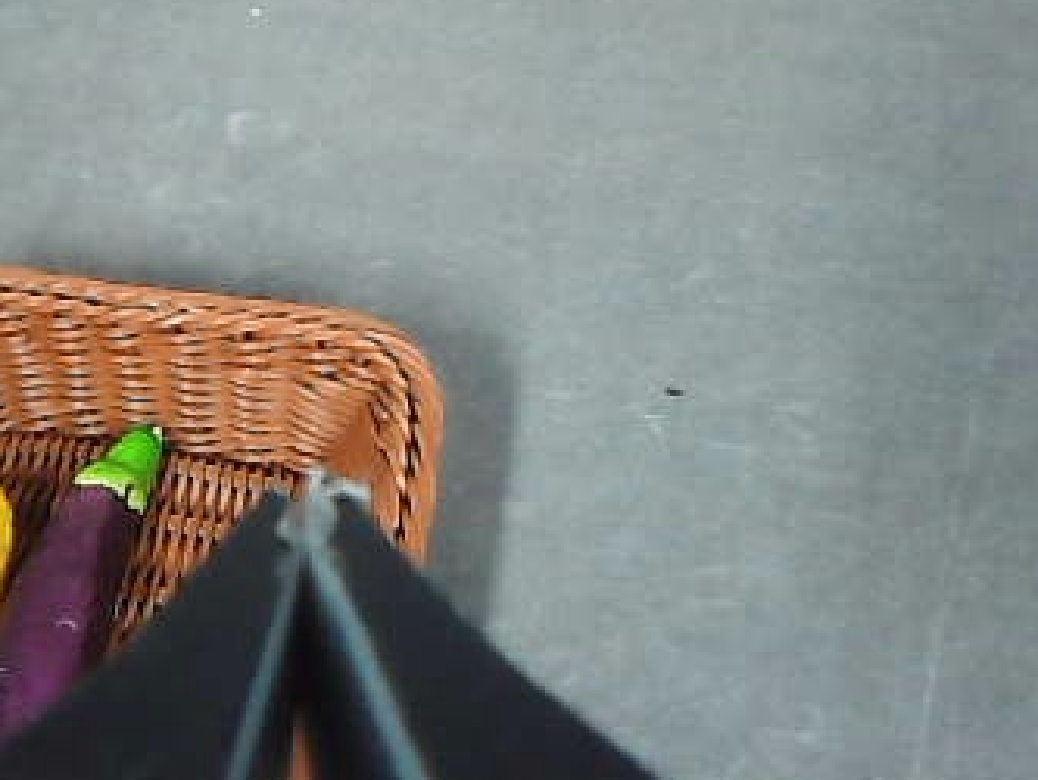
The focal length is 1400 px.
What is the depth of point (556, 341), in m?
0.48
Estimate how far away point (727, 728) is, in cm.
41.3
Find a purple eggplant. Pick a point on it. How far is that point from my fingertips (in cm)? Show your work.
Where the fingertips would meet: at (319, 519), depth ≈ 13.4 cm
Purple eggplant: at (51, 628), depth ≈ 39.1 cm
Ahead = object depth − fingertip depth = 39.1 − 13.4 = 25.7 cm
Right of the fingertips ≈ -7.5 cm
Down from the fingertips ≈ 8.0 cm
Straight-line distance = √(ahead² + right² + down²) = √(25.7² + (-7.5)² + 8.0²) = 27.9 cm
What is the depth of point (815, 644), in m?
0.42
